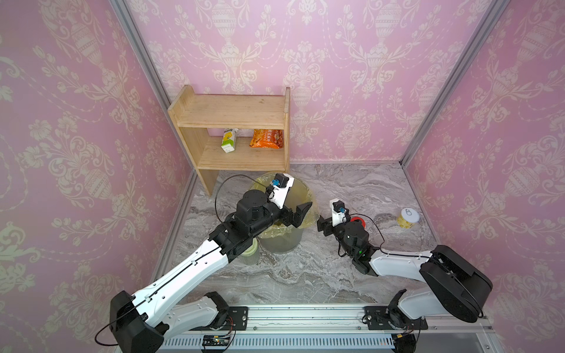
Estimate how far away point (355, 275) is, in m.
0.846
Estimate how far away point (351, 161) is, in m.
1.269
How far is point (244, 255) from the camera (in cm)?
76.8
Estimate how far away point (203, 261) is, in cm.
46.8
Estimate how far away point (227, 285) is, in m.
0.825
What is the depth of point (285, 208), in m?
0.588
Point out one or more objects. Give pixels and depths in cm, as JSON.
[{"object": "green-lidded clear jar", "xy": [251, 256], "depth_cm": 76.3}, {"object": "mesh trash bin", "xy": [280, 237], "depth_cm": 67.6}, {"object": "green white carton box", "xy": [228, 144], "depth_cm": 94.1}, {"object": "wooden two-tier shelf", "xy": [204, 152], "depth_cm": 97.9}]
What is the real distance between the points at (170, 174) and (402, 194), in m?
1.140
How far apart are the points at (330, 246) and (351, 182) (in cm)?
38.3
